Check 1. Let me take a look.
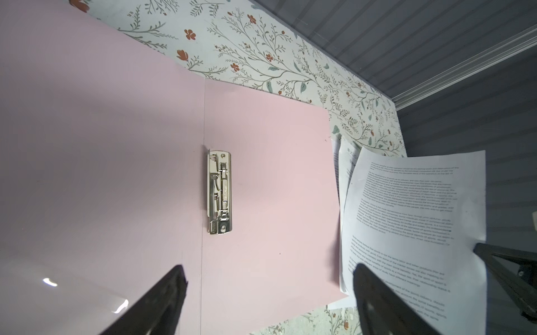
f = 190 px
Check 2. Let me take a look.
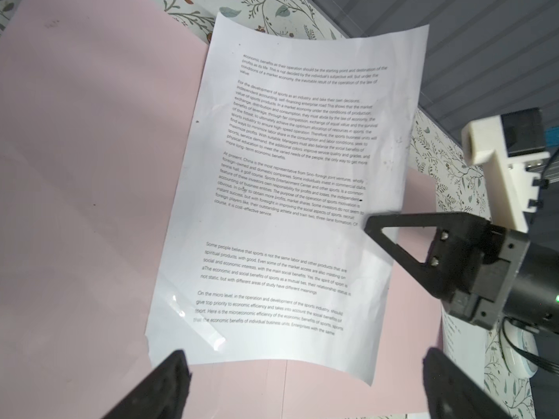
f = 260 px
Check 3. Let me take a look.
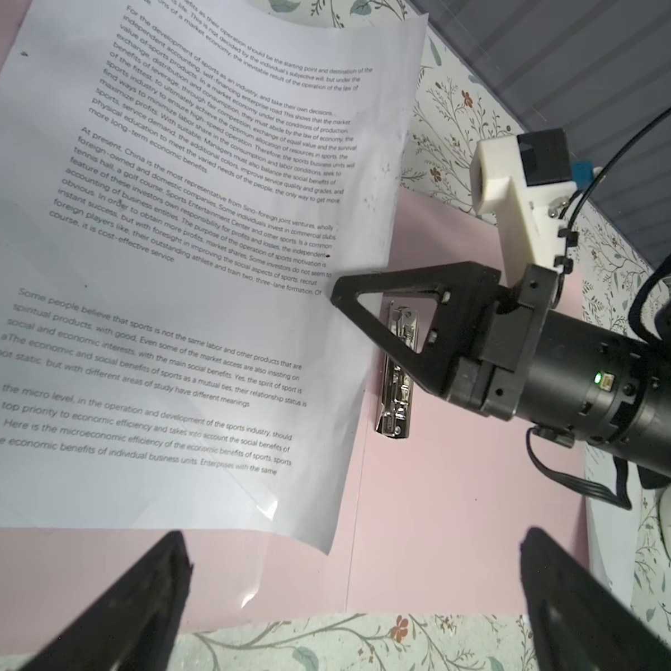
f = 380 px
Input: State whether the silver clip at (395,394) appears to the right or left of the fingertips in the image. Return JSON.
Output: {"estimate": "right"}
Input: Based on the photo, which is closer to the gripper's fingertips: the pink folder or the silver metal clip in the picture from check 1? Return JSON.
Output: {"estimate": "silver metal clip"}
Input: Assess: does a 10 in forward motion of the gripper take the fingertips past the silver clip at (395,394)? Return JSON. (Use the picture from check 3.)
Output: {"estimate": true}
